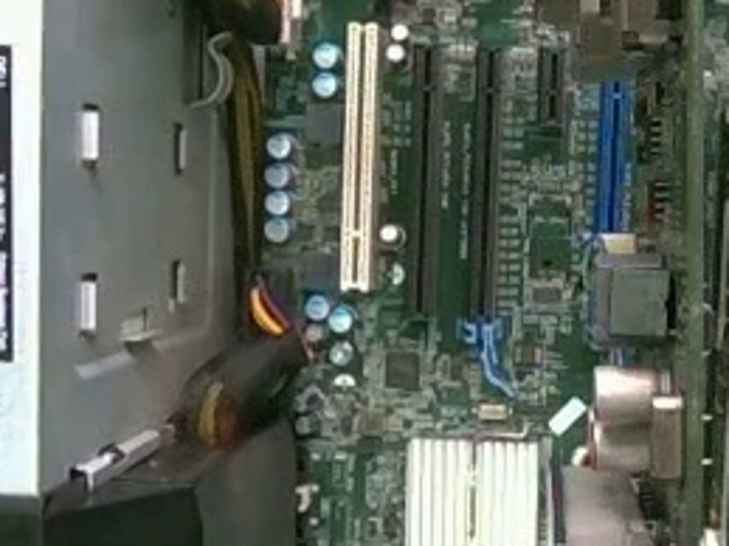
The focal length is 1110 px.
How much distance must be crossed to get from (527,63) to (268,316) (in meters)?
0.117

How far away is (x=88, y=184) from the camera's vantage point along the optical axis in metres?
0.265

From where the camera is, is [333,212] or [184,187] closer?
[184,187]

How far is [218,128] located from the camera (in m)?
0.356

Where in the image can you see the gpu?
(615, 333)

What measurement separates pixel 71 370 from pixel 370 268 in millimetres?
127

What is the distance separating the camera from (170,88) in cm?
31.5

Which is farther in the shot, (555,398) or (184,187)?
(555,398)

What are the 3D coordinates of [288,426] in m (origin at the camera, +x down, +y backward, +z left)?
(0.048, -0.354, 0.022)

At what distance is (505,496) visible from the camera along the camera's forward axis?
0.366 m

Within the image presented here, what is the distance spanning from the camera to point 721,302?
1.156 ft

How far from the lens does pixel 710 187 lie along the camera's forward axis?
13.85 inches

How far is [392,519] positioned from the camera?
0.377m

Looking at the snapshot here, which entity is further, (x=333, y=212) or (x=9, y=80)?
(x=333, y=212)

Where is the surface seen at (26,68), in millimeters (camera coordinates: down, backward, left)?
(-41, -238, 67)

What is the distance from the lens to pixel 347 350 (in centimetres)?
37.5

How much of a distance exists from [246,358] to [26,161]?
0.325ft

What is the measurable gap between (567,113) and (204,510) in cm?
17.4
